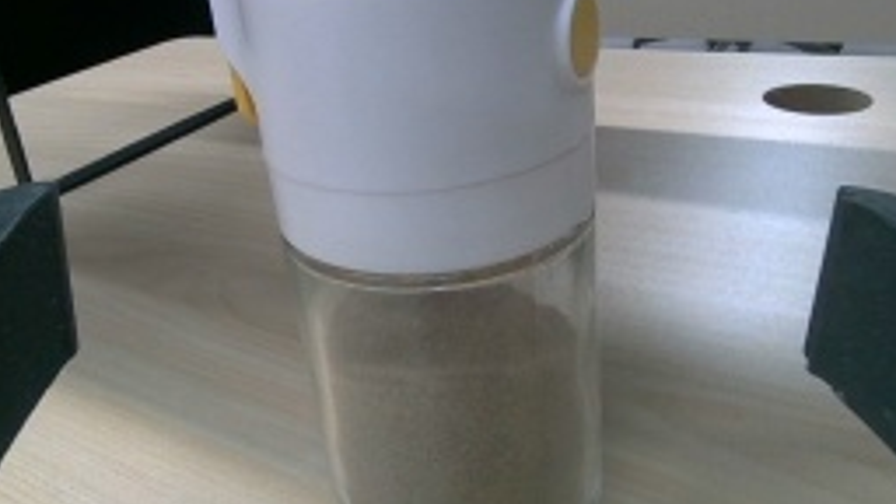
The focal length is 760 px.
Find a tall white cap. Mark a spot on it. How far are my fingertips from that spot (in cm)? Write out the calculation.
Where the fingertips would meet: at (425, 199), depth ≈ 11.2 cm
Tall white cap: at (411, 33), depth ≈ 11.0 cm
Forward = object depth − fingertip depth = 11.0 − 11.2 = -0.2 cm
Right of the fingertips ≈ -0.2 cm
Down from the fingertips ≈ -2.4 cm
Total distance = √(forward² + right² + down²) = √((-0.2)² + (-0.2)² + (-2.4)²) = 2.4 cm
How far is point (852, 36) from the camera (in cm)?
147.8
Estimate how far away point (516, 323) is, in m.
0.13
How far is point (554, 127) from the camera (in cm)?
12.2
